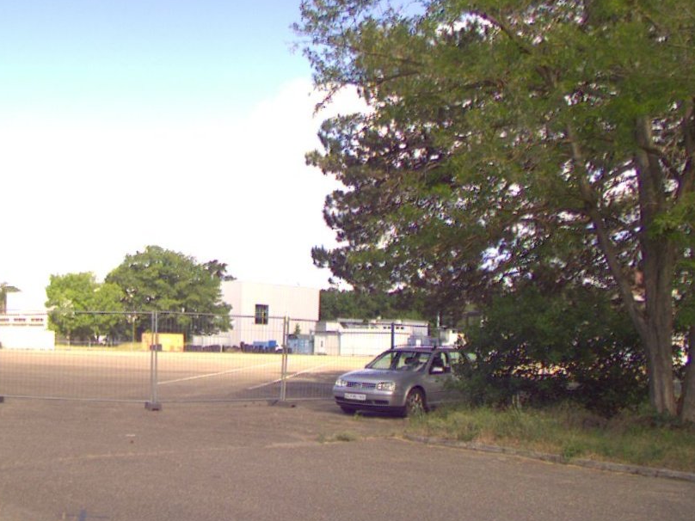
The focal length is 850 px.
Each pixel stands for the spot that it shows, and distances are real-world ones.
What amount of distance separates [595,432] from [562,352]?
1444mm

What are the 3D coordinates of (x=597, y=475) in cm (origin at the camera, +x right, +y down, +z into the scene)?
(297, 253, 1109)

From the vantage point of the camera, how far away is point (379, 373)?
1779 cm

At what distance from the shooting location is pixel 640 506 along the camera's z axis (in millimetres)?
8854

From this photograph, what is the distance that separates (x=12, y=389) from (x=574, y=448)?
13.8m

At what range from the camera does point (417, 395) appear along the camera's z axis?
17.7 metres

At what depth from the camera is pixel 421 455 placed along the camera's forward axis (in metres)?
11.9

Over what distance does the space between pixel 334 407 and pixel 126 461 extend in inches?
372

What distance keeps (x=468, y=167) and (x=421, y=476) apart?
5.68 metres

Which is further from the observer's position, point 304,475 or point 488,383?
point 488,383

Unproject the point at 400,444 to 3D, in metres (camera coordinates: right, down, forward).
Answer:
(0.79, 2.70, 13.35)

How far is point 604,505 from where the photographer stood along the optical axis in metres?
8.74

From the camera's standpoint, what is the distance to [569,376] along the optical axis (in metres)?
15.6

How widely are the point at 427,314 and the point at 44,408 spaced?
10.6m

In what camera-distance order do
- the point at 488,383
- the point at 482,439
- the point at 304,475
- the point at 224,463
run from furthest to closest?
the point at 488,383
the point at 482,439
the point at 224,463
the point at 304,475

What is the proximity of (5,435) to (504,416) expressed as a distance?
769 centimetres

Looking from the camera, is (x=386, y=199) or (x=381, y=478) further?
(x=386, y=199)

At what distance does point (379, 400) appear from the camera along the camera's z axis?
686 inches

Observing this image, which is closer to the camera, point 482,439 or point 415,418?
point 482,439

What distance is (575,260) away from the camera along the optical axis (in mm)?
18421

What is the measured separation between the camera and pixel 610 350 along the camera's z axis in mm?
15938

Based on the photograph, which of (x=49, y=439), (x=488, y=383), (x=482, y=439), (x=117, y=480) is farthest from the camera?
(x=488, y=383)

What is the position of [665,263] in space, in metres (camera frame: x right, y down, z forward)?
(4.75, 0.10, 14.60)
